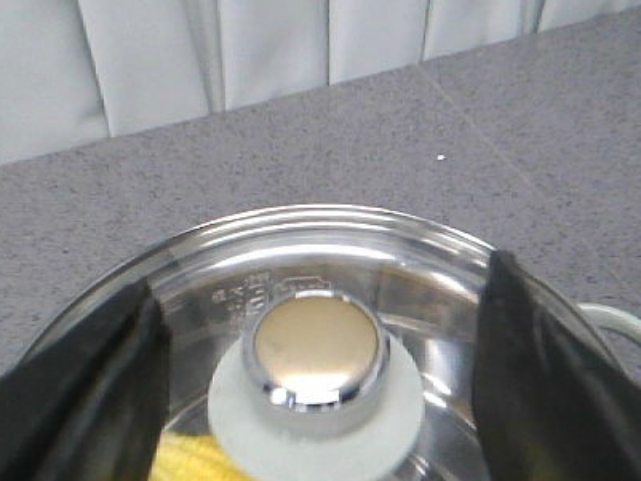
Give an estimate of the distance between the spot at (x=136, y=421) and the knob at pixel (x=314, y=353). 13.6 centimeters.
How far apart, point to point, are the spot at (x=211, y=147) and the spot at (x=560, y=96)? 30.0 centimeters.
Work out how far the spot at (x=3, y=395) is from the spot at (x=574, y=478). 6.1 centimeters.
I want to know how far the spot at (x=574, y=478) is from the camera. 8.7 centimeters.
